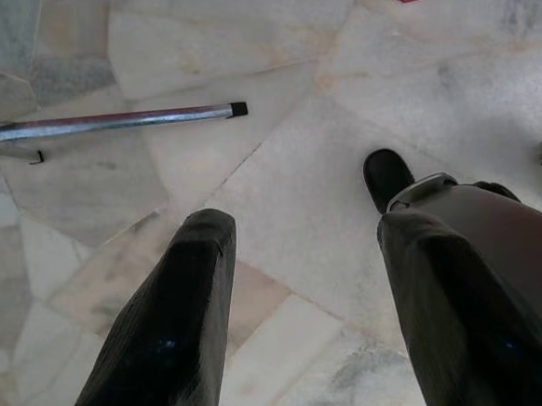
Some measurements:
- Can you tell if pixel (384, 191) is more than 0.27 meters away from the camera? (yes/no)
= yes
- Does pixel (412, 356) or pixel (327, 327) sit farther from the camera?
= pixel (327, 327)
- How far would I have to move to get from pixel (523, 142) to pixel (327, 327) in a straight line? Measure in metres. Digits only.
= 0.442
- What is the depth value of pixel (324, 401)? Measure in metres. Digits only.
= 0.706
